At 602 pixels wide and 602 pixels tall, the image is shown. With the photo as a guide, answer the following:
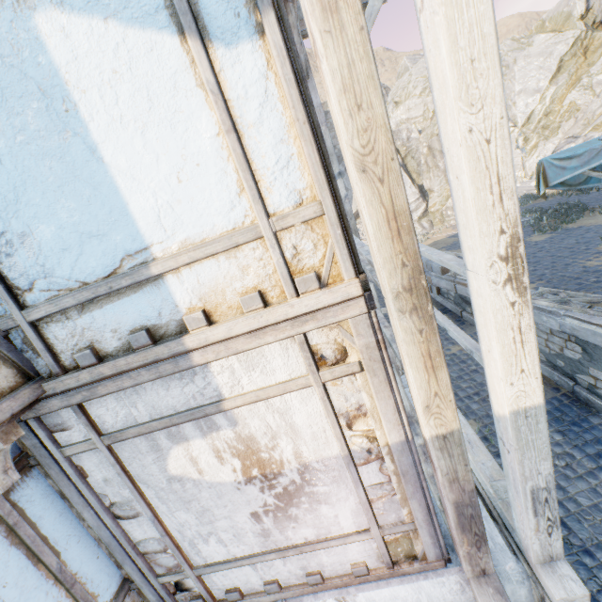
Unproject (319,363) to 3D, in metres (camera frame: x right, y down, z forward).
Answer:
(0.14, 0.49, 2.35)

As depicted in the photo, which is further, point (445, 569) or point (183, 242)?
point (445, 569)

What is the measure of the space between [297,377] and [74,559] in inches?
112

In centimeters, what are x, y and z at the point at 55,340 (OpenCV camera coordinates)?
(-191, 31, 234)

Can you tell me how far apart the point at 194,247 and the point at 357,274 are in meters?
1.15

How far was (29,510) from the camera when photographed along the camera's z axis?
2.63 metres

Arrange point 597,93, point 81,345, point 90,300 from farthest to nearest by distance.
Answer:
point 597,93 → point 81,345 → point 90,300

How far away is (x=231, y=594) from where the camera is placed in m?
3.19

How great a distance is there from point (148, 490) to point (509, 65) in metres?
38.5

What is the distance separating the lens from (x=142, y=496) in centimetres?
281

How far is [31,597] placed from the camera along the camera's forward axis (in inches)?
97.6

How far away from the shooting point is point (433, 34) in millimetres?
1600

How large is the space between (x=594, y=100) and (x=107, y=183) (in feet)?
109

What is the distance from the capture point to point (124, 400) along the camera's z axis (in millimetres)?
2504

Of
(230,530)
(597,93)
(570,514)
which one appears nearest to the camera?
(230,530)

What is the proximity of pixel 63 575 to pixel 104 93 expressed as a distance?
3922 millimetres

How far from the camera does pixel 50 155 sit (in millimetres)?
1922

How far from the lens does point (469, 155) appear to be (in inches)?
66.5

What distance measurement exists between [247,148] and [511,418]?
8.68 feet

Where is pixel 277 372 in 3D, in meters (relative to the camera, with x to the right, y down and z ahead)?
(-0.19, 0.57, 2.38)

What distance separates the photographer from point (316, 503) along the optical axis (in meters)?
2.82

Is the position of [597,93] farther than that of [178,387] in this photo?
Yes

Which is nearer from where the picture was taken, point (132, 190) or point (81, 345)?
point (132, 190)
